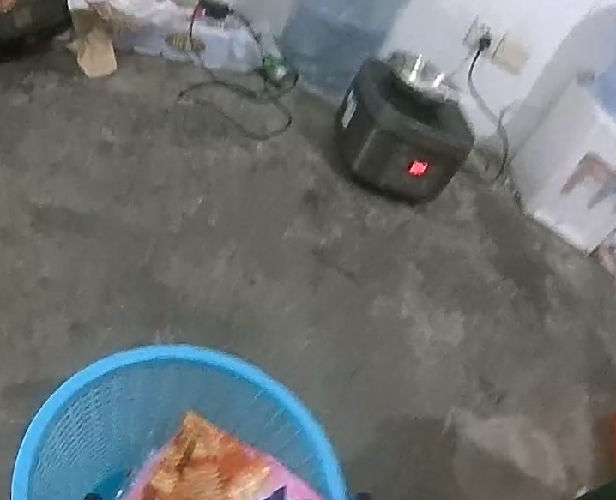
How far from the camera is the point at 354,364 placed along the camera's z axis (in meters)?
0.769

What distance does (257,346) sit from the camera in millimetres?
720

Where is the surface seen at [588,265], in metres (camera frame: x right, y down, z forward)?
(0.816, -0.002, 1.384)

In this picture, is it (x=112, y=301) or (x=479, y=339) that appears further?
(x=479, y=339)

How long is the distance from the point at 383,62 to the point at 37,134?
688mm

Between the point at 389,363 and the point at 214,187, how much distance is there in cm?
41.8

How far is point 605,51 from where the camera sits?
1.256m

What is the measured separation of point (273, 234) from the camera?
2.908 ft

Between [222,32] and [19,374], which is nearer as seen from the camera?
[19,374]

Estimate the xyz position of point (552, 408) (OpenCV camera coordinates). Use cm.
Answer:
(48.4, 27.4, 91.3)

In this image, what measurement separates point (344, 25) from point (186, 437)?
107.4 cm

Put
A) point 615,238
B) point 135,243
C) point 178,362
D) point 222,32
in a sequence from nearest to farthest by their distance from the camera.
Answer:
1. point 178,362
2. point 135,243
3. point 222,32
4. point 615,238

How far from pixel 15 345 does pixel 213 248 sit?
13.31 inches

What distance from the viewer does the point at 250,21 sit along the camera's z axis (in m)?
1.372

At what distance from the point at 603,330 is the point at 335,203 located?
773mm

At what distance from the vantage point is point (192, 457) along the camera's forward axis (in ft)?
1.428

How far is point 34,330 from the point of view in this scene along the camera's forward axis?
0.597m

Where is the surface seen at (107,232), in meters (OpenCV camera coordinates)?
(-0.295, -0.034, 0.752)

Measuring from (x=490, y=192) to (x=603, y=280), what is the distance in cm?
43.1

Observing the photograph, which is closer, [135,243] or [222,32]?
[135,243]

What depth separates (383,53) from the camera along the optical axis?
134.2 cm

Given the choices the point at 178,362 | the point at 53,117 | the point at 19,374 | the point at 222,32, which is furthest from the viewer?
the point at 222,32

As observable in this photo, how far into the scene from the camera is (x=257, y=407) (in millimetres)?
434
